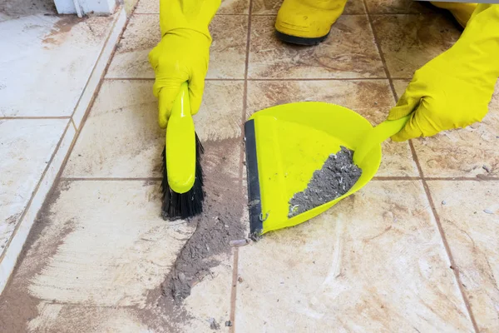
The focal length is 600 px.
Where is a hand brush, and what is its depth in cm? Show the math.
Position in the image: (181, 162)
Endpoints: (181, 217), (185, 82)
Apparent size = sqrt((185 - 181)**2 + (217 - 82)**2) = 135 px
Actual size ~ 21.9 cm
Depth = focal length * actual size / apparent size = 600 * 21.9 / 135 = 97.3 cm
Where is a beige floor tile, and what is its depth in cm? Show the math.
Position in the image: (140, 131)
Endpoints: (71, 153), (241, 100)
Apparent size = sqrt((241 - 71)**2 + (153 - 100)**2) = 178 px
Actual size ~ 34.0 cm
Depth = focal length * actual size / apparent size = 600 * 34.0 / 178 = 114.6 cm
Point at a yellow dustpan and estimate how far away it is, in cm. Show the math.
Position in the image: (303, 155)
Endpoints: (248, 190), (409, 116)
Apparent size = sqrt((409 - 248)**2 + (190 - 116)**2) = 177 px
Actual size ~ 31.4 cm
Depth = focal length * actual size / apparent size = 600 * 31.4 / 177 = 106.4 cm
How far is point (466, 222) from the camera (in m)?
0.998
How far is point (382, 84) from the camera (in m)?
1.259
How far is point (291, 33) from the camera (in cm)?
134.9
